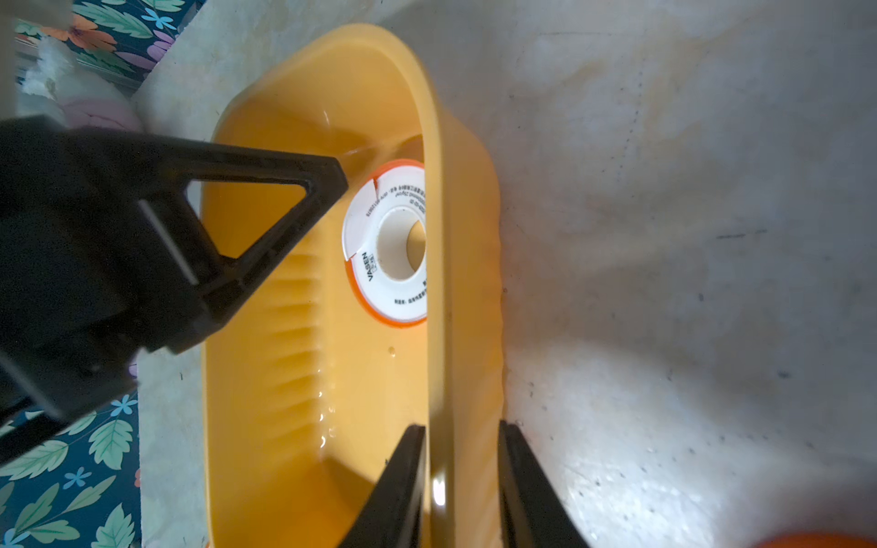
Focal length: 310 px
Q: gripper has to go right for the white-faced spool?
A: no
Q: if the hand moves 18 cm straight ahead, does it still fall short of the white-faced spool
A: no
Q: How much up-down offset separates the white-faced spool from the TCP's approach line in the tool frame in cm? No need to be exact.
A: 4 up
